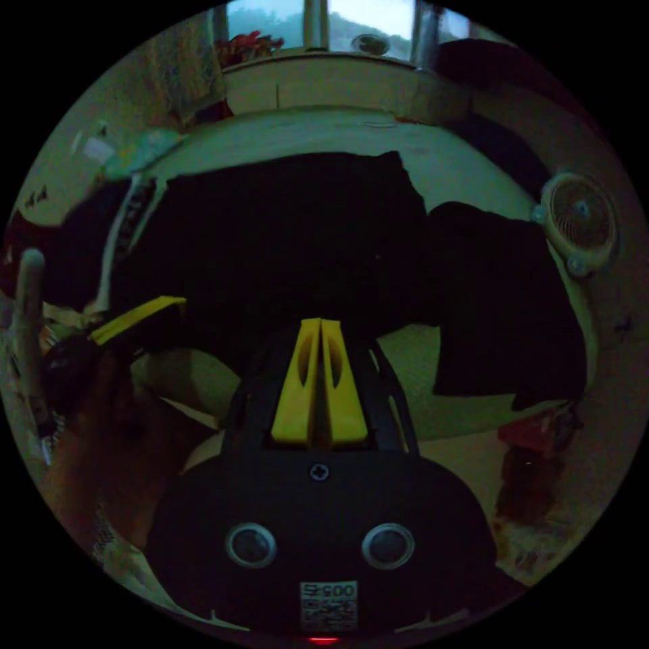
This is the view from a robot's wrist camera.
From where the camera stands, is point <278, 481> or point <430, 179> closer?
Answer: point <278, 481>
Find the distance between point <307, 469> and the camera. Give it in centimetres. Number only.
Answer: 4.5
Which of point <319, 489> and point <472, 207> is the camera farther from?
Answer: point <472, 207>
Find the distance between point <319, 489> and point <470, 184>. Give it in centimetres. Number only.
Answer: 68.8
